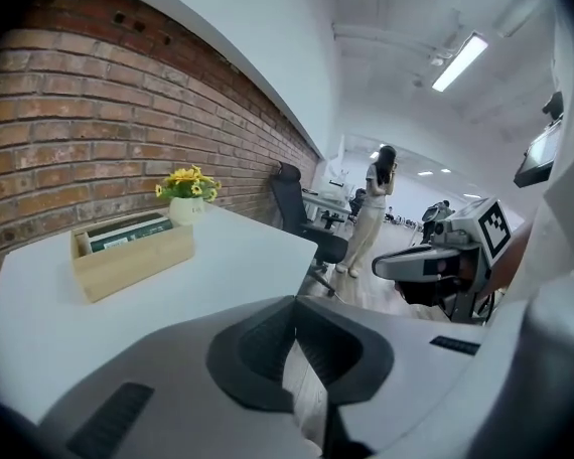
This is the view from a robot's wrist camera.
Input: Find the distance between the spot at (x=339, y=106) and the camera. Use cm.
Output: 233.7 centimeters
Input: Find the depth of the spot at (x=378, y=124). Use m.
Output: 2.184 meters
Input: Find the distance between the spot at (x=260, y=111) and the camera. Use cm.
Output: 82.2 centimeters
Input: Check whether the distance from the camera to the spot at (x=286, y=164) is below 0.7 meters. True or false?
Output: false
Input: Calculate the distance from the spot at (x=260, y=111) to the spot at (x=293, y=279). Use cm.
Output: 101.9 centimeters
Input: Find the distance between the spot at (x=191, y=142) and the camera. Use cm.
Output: 53.2 centimeters
